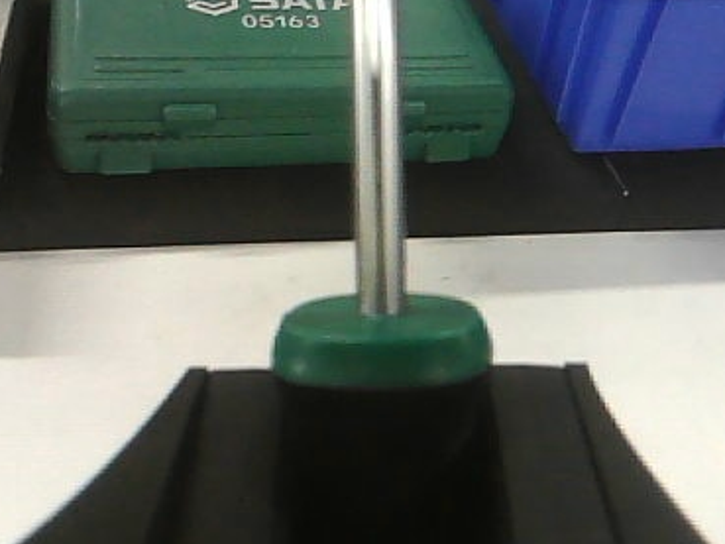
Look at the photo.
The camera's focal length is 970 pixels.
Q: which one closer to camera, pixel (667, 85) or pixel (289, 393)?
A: pixel (289, 393)
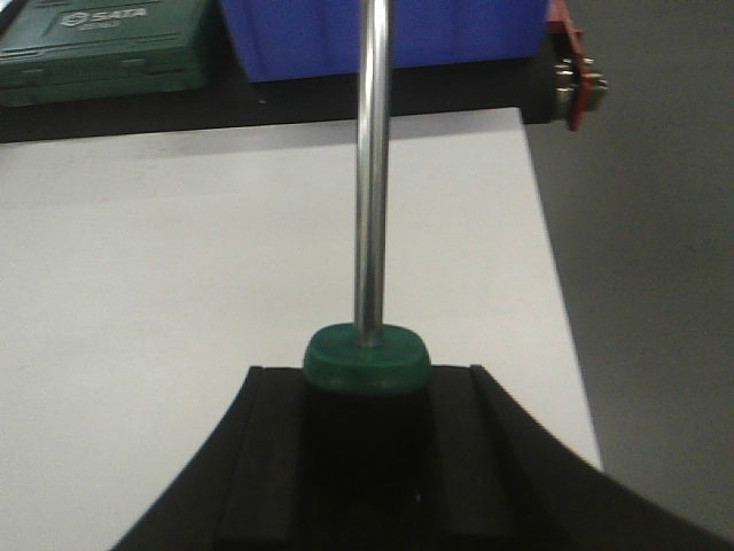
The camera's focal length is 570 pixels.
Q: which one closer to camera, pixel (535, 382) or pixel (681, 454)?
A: pixel (535, 382)
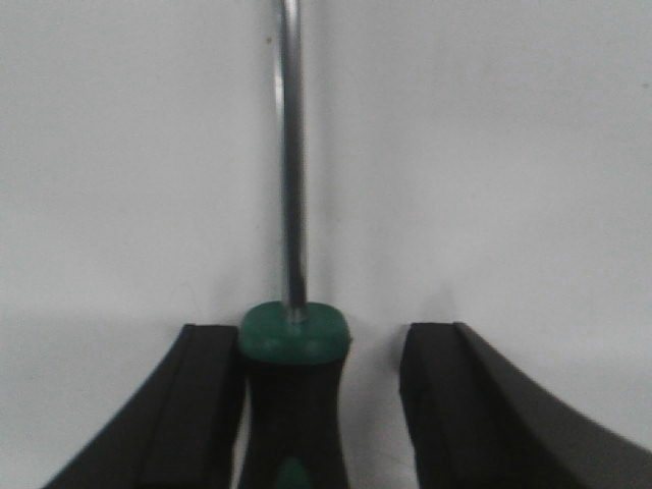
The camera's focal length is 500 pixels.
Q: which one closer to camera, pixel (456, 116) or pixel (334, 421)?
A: pixel (334, 421)
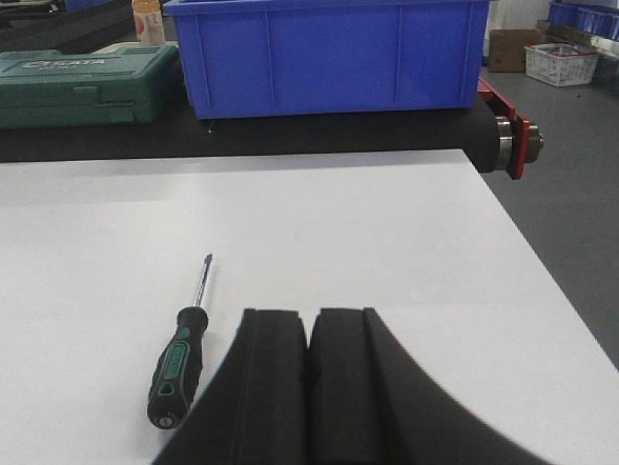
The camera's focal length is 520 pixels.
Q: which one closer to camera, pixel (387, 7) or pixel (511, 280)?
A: pixel (511, 280)
